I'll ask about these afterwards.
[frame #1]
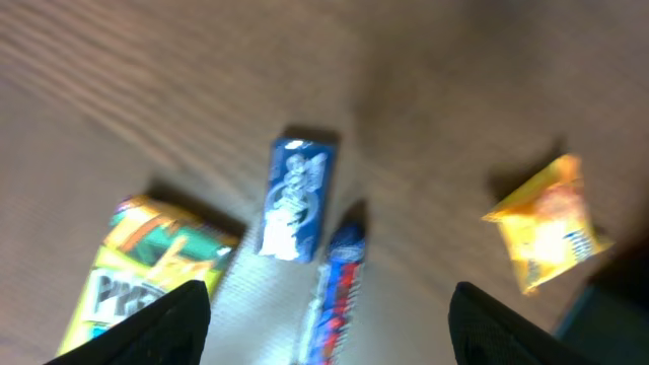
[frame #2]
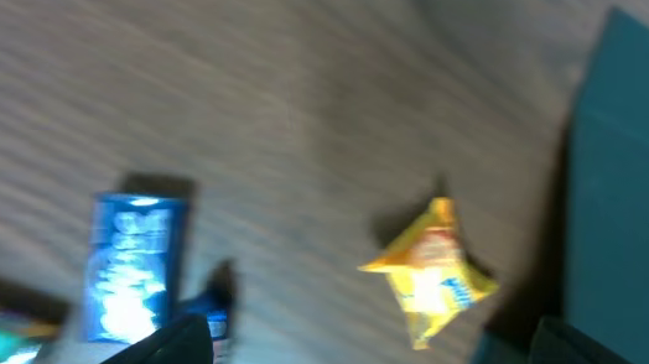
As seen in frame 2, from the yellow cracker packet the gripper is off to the left.
